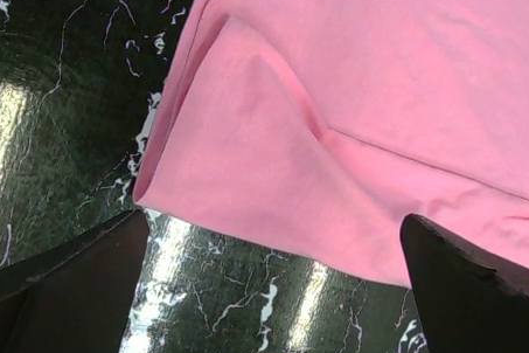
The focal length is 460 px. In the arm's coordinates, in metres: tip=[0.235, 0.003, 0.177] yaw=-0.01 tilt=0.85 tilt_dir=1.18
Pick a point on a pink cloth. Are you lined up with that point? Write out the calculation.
Pink cloth: at (401, 48)
Going straight down, the gripper lands at: (182, 172)
Error right in the picture ~ 0.172 m
Error up in the picture ~ 0.091 m
Picture right, in the arm's axes = (cos(yaw), sin(yaw)) = (cos(-0.01), sin(-0.01)) = (1.000, -0.010)
Picture up, in the arm's axes = (-sin(yaw), cos(yaw)) = (0.010, 1.000)
Move = error right * picture right + error up * picture up = 0.172 * (1.000, -0.010) + 0.091 * (0.010, 1.000) = (0.173, 0.089) m
Target = tip + move = (0.235, 0.003) + (0.173, 0.089) = (0.408, 0.092) m
Length of the move = sqrt(0.173**2 + 0.089**2) = 0.195 m
Lined up (within 0.02 m)? 0.195 >= 0.02, so no
